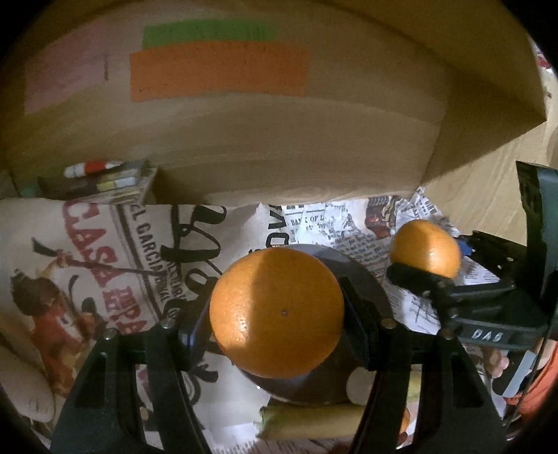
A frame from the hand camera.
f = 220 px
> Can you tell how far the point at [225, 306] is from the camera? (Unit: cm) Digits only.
8.1
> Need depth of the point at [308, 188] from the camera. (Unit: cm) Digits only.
32.7
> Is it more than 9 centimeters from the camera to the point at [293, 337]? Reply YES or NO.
NO
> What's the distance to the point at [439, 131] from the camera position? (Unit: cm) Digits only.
31.7
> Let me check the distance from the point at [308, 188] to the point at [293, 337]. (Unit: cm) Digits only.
27.4
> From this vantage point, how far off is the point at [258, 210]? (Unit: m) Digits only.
0.279
